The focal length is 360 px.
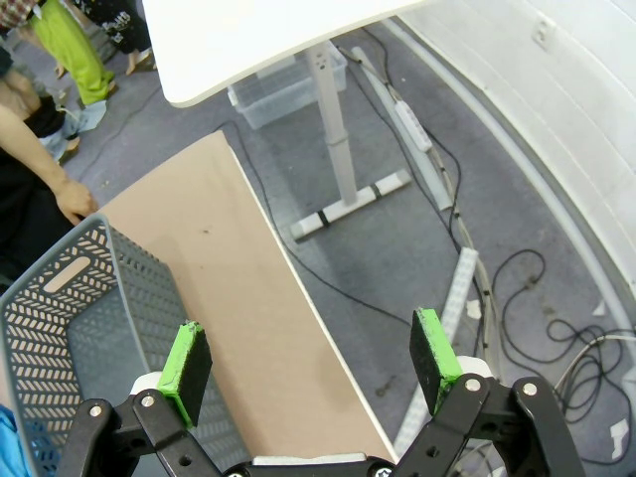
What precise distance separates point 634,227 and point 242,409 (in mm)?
1400

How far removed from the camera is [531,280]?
1.226 m

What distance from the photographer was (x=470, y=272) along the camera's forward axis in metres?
1.272

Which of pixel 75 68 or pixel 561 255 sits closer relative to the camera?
pixel 561 255

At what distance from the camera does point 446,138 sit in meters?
1.525

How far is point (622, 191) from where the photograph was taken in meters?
0.965

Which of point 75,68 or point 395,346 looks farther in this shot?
point 75,68

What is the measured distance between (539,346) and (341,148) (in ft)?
3.276

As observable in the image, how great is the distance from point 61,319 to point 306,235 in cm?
107.8

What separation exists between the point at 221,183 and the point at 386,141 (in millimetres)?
1219

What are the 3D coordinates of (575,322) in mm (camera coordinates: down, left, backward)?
(301, -983, -1131)

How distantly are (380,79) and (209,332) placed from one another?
1.682m

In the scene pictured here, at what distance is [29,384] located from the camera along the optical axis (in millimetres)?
316

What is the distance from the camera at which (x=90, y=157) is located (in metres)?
1.809

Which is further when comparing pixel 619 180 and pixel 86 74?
pixel 86 74

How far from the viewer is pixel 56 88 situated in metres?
2.250

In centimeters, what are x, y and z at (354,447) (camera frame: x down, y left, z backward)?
(21.8, -3.5, -34.5)

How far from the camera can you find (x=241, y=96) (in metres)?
1.658

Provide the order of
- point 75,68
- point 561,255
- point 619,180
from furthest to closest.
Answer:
1. point 75,68
2. point 561,255
3. point 619,180

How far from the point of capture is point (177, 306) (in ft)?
1.346

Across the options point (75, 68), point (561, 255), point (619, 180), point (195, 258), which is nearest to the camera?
point (195, 258)

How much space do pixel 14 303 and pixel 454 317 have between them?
1.250 m

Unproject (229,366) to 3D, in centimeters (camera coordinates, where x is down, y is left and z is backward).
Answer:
(14.2, 10.8, -39.5)
